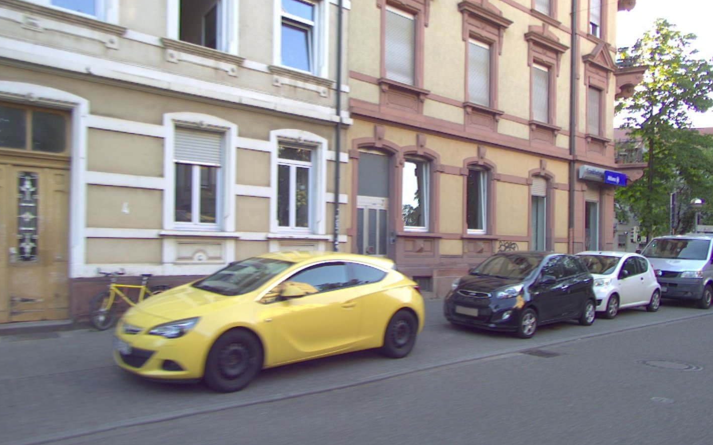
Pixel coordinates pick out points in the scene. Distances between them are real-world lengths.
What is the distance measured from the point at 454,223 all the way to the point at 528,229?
13.2 feet

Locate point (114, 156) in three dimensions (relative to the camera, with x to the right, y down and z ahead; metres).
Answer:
(-4.42, -1.16, 8.74)

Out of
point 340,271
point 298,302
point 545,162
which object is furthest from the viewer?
point 545,162

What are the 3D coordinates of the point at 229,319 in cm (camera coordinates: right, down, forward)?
(-136, 100, 517)

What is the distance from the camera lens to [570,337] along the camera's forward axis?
344 inches

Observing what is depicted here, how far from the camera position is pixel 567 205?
18.7 m

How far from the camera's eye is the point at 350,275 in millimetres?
6579

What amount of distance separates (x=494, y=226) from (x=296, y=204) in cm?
727

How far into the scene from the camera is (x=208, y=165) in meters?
10.9

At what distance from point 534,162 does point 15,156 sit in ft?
50.1

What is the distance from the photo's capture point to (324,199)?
38.7ft

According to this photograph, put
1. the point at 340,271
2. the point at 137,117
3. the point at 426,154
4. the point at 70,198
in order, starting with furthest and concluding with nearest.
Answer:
1. the point at 426,154
2. the point at 137,117
3. the point at 70,198
4. the point at 340,271

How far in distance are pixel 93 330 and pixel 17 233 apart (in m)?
2.17

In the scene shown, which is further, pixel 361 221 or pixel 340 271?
pixel 361 221

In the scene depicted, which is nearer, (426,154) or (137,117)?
(137,117)

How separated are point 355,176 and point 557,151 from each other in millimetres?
9059

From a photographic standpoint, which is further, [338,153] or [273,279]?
[338,153]

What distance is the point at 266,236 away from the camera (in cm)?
1070

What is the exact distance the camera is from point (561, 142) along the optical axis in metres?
18.6

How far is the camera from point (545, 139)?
17.9 meters

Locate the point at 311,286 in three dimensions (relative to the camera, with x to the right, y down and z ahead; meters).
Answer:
(-0.56, 0.77, 6.07)

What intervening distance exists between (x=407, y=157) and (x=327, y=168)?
4302 mm

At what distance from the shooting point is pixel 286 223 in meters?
11.3
